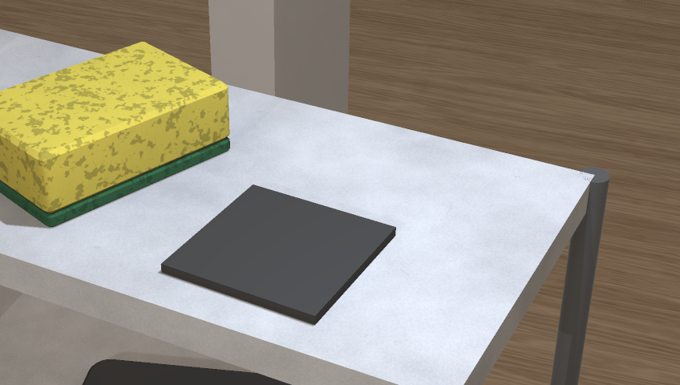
1. Tell me the distance between the camera and the tile at pixel (281, 253).
The camera's distance to the tile at pixel (281, 253) comes out to 0.47 m.
2. Am I right that the surface at (306, 99) is closer to the camera than the sponge at pixel (107, 130), or not?
Nope.
3. What's the distance to the surface at (523, 332) from the camera position?
The range from the camera to the surface at (523, 332) is 2.16 m.
4. From the camera, how far is the surface at (673, 332)?
In this image, the depth of the surface at (673, 332) is roughly 2.16 m.
5. Depth reading at the surface at (196, 62)?
Relative to the camera, the surface at (196, 62) sits at a depth of 3.06 m.
6. Estimate the distance from the camera to the surface at (604, 80).
The camera's distance to the surface at (604, 80) comes out to 3.01 m.
